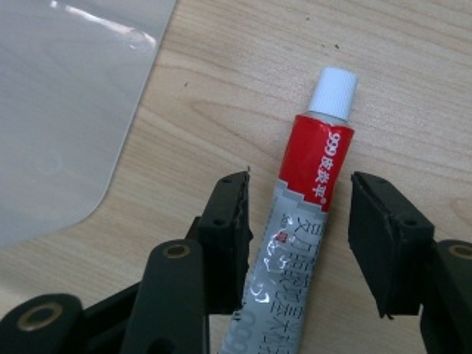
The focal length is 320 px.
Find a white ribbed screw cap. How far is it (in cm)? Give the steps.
Pixel: (334, 92)
Opposite edges: (328, 113), (340, 69)
Size in the image = sqrt((340 - 328)^2 + (113 - 69)^2) = 46 px
Real size: about 1.6 cm
Depth = focal length * real size / size in the image = 320 * 1.6 / 46 = 11.1 cm
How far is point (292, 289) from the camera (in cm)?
11.8
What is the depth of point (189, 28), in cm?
12.9
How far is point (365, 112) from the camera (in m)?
0.126
